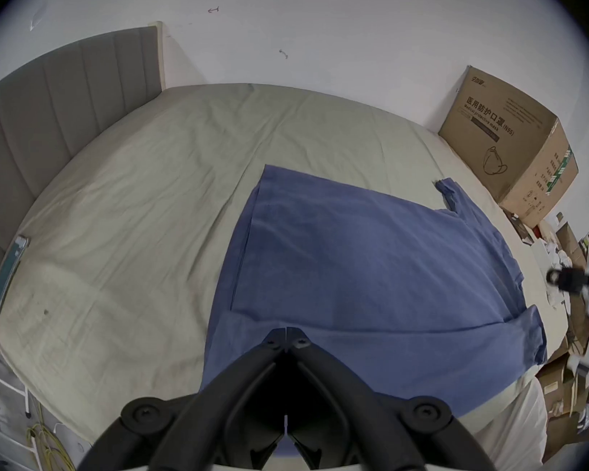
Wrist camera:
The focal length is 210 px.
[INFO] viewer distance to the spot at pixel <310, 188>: 31.3 cm.
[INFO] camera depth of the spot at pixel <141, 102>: 59.0 cm.
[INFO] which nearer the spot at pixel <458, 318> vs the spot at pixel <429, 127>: The spot at pixel <458, 318>.
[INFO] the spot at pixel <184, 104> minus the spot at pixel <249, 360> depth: 45.5 cm.
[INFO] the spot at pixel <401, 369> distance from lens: 17.5 cm.
